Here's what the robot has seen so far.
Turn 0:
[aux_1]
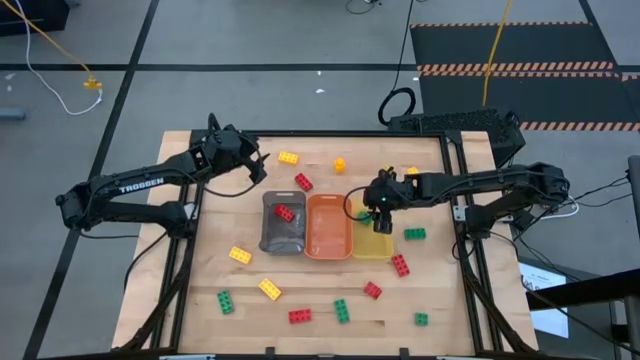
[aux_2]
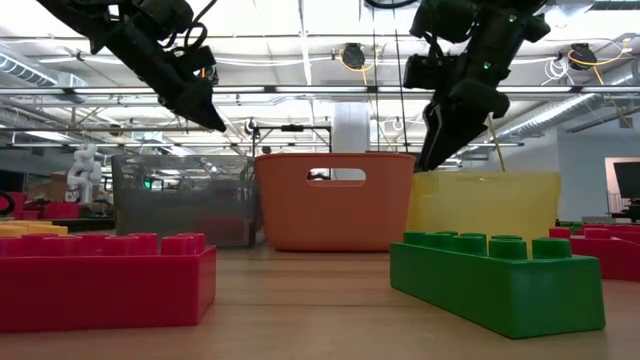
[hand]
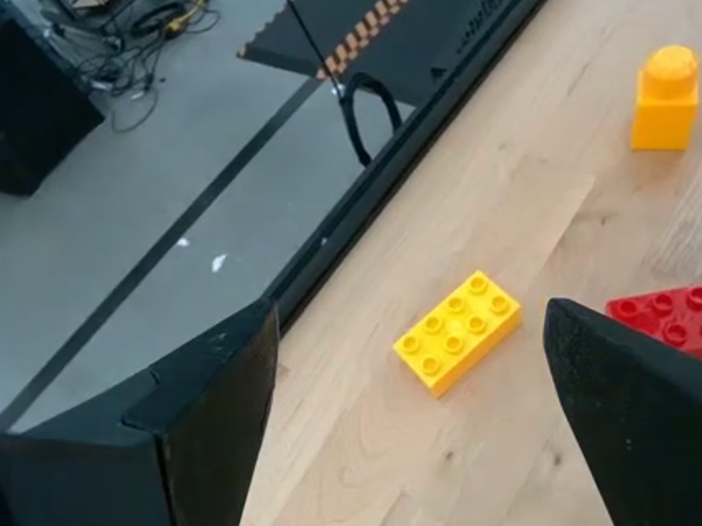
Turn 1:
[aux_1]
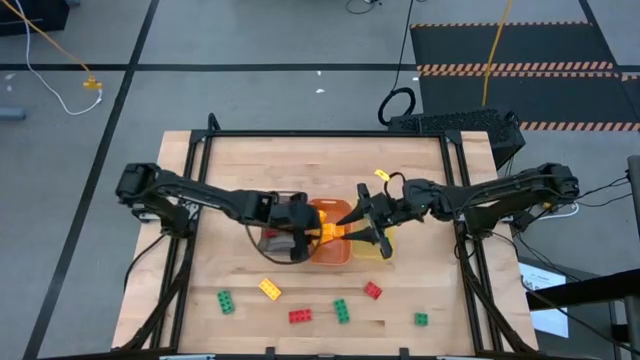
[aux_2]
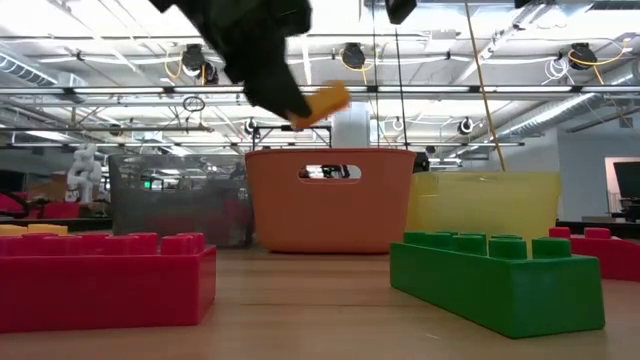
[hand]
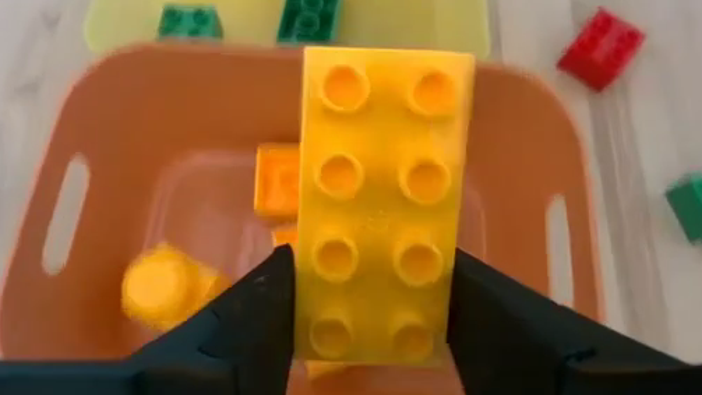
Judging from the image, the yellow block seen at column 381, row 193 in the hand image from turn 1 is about 6.4cm long.
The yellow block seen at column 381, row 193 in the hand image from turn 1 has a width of 3.2cm.
